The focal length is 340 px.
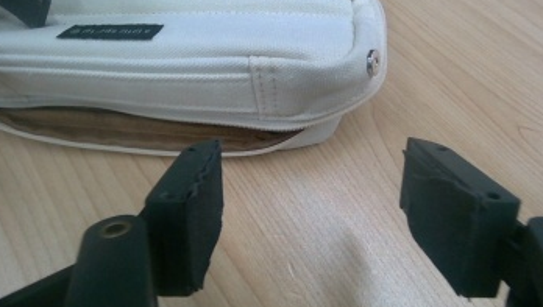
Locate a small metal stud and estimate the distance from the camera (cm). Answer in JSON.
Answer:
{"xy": [373, 59], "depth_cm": 12.9}

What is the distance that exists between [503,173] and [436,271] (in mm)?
60

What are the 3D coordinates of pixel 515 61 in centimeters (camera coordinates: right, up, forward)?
(14.0, 5.3, 18.6)

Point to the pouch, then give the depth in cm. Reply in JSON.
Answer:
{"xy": [188, 42], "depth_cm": 12.7}

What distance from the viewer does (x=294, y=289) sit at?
0.142m

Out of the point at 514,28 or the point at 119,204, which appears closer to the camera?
the point at 119,204

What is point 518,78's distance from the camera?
0.594 feet

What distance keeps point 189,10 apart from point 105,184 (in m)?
0.092

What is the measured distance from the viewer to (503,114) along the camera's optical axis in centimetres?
17.2

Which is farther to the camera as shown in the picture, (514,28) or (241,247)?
(514,28)

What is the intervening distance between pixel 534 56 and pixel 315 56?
15.0 centimetres

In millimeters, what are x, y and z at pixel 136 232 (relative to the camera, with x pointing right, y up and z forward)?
(-25, -15, 65)

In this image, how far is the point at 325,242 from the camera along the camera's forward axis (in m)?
0.149

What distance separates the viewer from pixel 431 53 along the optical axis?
0.628ft

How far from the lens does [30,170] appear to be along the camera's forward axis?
172 millimetres

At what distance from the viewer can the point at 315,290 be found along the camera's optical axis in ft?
0.462

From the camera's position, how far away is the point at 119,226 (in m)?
0.067

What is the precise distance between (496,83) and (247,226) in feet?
0.509

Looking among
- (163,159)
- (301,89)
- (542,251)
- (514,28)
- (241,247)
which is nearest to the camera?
(542,251)
